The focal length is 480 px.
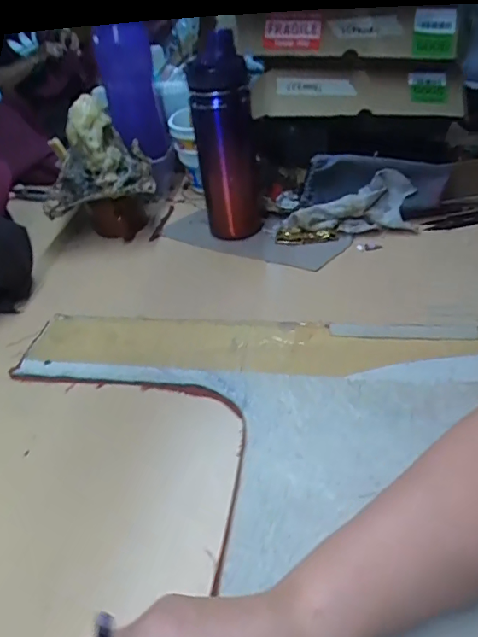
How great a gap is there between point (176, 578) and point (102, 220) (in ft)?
1.585

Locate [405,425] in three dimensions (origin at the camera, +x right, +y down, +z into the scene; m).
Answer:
(0.133, 0.085, 0.379)

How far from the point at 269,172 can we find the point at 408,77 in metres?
0.220

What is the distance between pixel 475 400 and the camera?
39.5 centimetres

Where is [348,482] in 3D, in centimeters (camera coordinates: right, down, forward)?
(8.0, 11.9, 34.7)

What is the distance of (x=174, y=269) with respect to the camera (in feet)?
1.905

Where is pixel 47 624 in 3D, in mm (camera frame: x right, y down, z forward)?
(-120, 192, 298)

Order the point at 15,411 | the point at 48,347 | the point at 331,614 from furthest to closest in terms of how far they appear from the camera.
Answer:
the point at 48,347
the point at 15,411
the point at 331,614

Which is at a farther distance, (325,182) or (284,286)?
(325,182)

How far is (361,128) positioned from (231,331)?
0.361m

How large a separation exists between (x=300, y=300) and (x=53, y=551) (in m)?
0.334

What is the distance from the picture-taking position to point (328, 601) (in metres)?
0.233

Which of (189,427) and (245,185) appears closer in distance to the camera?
(189,427)

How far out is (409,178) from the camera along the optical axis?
23.38 inches

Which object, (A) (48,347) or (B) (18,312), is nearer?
(A) (48,347)

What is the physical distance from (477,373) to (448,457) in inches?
6.64

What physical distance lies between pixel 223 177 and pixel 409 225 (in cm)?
24.2

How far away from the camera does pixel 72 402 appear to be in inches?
17.16

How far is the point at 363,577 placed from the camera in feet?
0.775

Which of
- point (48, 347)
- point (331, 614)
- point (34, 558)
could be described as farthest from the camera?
point (48, 347)

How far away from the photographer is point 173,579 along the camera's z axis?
31.2cm

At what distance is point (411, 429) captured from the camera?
37.6 centimetres

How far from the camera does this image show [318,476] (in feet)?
1.162
